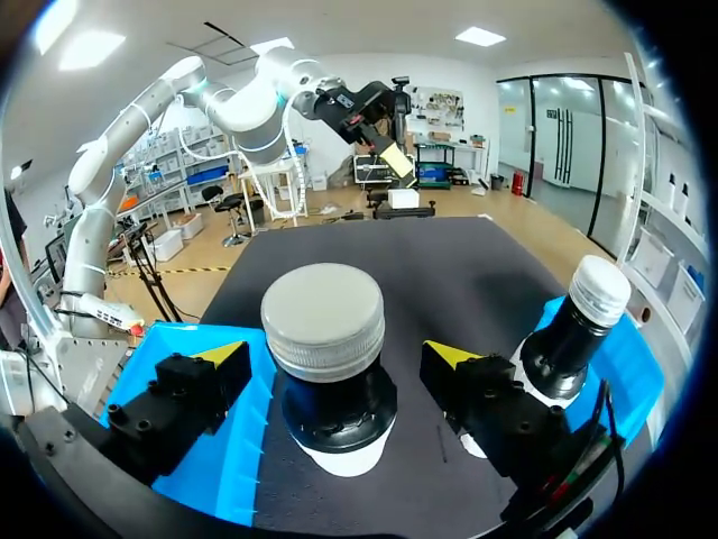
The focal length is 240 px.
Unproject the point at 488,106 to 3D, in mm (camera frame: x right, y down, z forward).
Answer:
(2826, -3108, 3306)

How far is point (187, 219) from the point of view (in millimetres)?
2639

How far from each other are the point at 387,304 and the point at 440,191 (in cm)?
363.0

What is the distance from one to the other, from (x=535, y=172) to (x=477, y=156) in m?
1.237

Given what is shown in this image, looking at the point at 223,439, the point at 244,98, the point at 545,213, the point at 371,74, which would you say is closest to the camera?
the point at 223,439

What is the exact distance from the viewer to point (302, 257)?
0.482 m

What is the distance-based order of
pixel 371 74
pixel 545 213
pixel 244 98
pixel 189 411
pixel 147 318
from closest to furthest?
pixel 189 411, pixel 244 98, pixel 147 318, pixel 545 213, pixel 371 74

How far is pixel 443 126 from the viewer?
3.619m

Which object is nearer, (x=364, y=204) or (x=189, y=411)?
(x=189, y=411)

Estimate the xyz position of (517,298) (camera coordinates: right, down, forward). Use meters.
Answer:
(0.294, 0.061, 0.326)

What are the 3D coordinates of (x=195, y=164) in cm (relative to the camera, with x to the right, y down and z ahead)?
(-282.9, -184.9, 354.2)

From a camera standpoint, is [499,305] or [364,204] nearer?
[499,305]

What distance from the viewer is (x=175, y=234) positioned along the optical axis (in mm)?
2231

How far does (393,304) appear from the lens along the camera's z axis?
351 millimetres

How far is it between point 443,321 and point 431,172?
3933mm

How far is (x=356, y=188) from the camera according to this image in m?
3.762

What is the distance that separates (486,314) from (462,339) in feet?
0.222

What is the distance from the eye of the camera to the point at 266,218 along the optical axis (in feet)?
9.335

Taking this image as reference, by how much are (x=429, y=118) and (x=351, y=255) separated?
14.117ft

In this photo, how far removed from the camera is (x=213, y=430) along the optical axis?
0.198 feet

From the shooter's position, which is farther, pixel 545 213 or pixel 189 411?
pixel 545 213

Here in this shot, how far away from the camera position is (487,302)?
330 millimetres

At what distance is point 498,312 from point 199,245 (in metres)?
2.859
